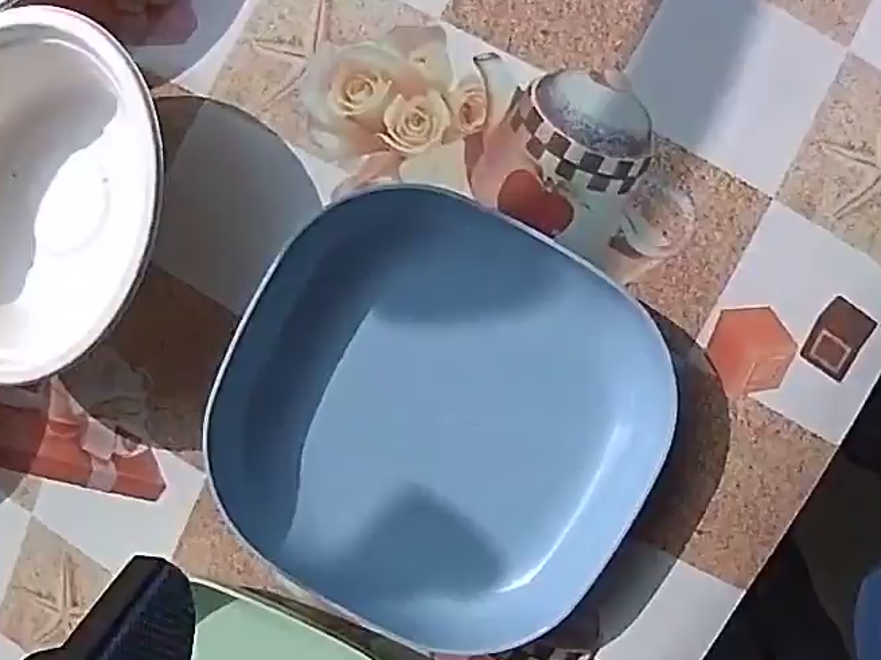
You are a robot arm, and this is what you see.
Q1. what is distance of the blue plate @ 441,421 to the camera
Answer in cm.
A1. Approx. 28.4 cm

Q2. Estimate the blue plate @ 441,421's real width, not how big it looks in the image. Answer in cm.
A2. Approx. 14.8 cm

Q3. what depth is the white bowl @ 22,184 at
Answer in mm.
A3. Approx. 284 mm

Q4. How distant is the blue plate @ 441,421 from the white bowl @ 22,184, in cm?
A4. Approx. 19.4 cm

